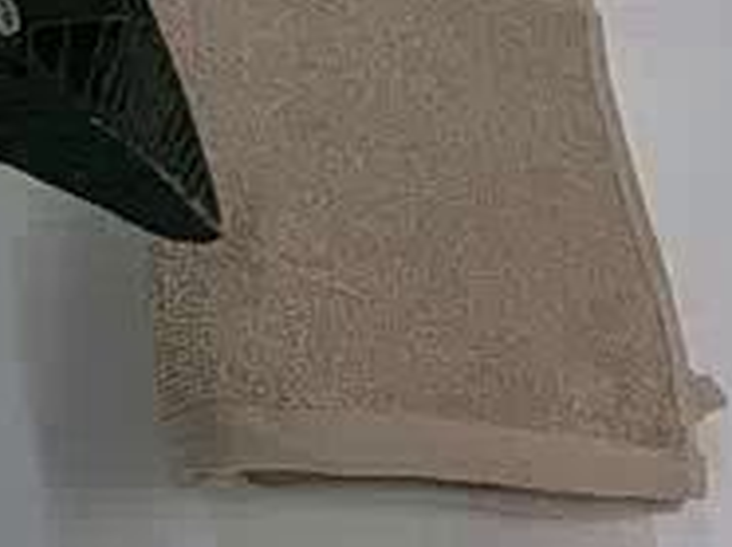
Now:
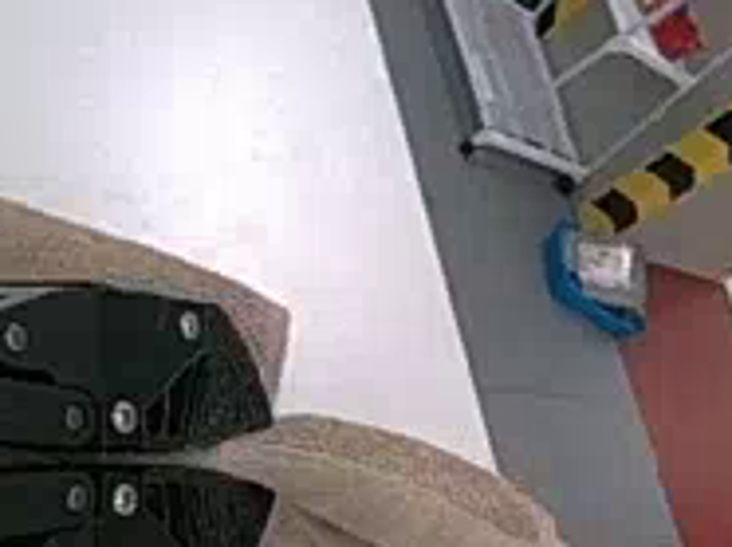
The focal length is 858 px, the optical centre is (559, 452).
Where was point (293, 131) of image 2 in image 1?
out of view
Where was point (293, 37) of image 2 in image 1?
out of view
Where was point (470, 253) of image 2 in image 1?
hidden
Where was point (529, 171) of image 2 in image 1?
out of view
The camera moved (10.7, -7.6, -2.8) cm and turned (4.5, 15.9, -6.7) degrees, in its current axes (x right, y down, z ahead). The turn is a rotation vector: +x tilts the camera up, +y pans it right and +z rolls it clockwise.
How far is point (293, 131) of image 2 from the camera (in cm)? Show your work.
In image 1: out of view, so can't triangulate
Depth by eye ≈ 49.3 cm
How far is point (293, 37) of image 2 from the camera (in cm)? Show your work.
In image 1: out of view, so can't triangulate
Depth by eye ≈ 52.3 cm
